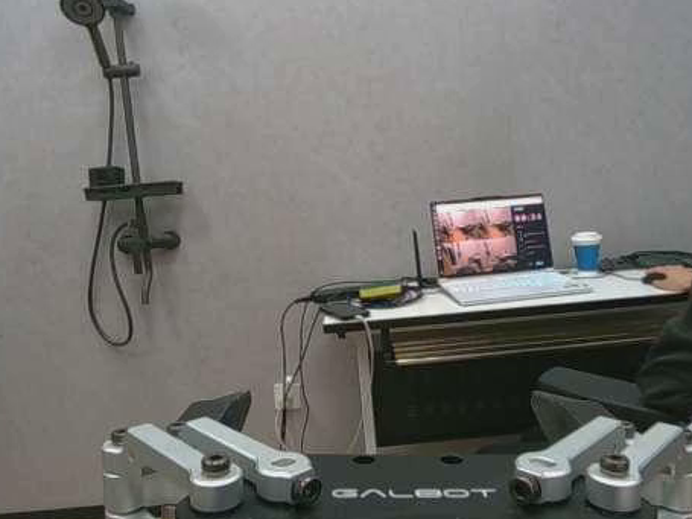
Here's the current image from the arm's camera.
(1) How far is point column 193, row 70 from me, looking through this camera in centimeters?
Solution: Roughly 186 centimetres.
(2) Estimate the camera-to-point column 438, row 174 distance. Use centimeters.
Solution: Roughly 189 centimetres.
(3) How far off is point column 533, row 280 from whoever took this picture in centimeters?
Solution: Roughly 162 centimetres.
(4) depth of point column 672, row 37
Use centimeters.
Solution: Roughly 183 centimetres.
